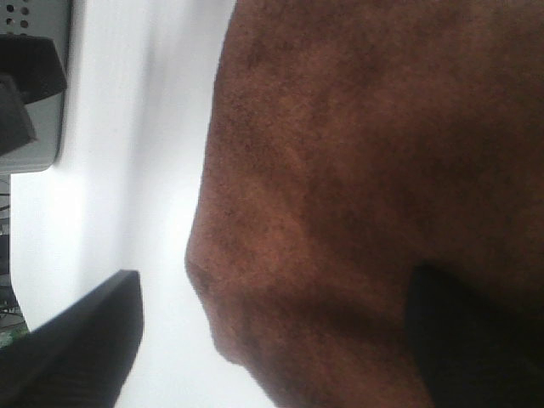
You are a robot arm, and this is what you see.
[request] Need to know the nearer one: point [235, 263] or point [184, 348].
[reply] Point [235, 263].
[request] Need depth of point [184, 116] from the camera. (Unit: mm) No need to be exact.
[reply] Approximately 200 mm.
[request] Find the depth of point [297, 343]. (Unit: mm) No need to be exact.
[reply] Approximately 144 mm.
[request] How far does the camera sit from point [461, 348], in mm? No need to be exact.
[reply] Approximately 91 mm.
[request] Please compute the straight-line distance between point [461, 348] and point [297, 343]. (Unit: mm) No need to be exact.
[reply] Approximately 64 mm.
